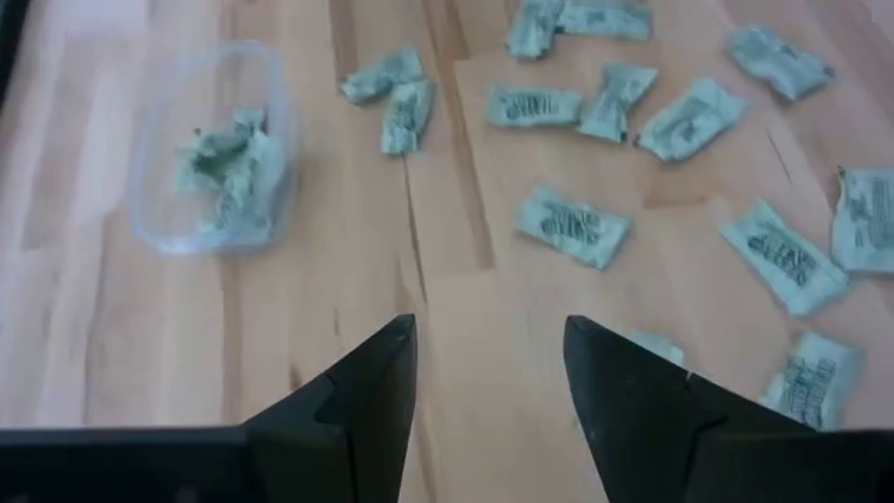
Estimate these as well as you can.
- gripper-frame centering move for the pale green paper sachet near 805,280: Right: 6.5 in and down: 1.2 in.
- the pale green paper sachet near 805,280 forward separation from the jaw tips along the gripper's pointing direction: 4.2 in.
